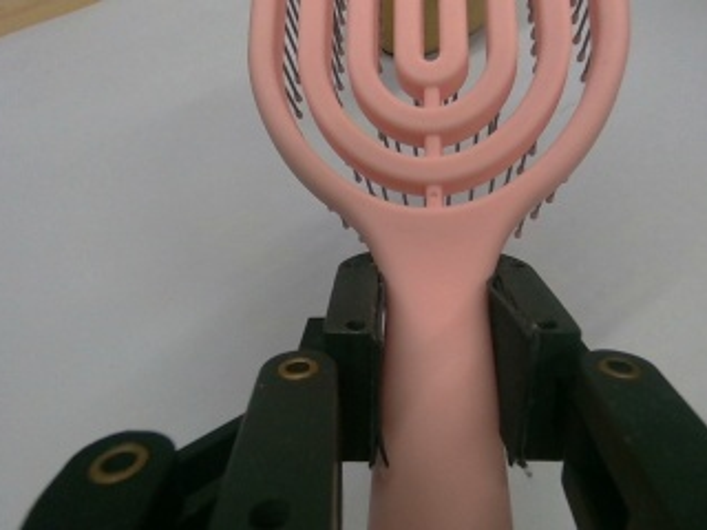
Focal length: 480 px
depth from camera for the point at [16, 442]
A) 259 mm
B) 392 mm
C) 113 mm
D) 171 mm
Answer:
D)
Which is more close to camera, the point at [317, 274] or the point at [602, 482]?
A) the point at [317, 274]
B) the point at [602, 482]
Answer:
B)
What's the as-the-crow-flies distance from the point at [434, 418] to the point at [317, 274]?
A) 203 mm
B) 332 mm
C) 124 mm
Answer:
C)
